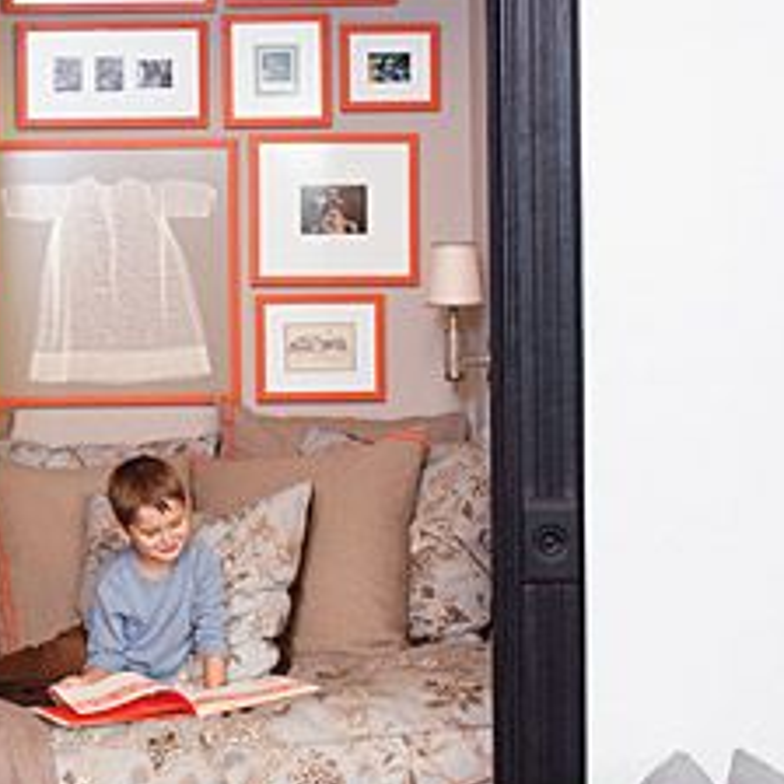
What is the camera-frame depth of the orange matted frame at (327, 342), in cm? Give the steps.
Edge pixels: (256, 348), (384, 348)
True size parallel to the image plane ≈ 32.1 cm
Size in the image = 384 − 256 = 128 px
Focal length ≈ 2600 px
Distance = focal length × true size / size in the image = 2600 × 32.1 / 128 = 652.0 cm
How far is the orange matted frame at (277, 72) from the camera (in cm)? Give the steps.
Edge pixels: (279, 16), (279, 127)
True size parallel to the image plane ≈ 27.7 cm
Size in the image = 127 − 16 = 111 px
Distance = focal length × true size / size in the image = 2600 × 27.7 / 111 = 648.8 cm
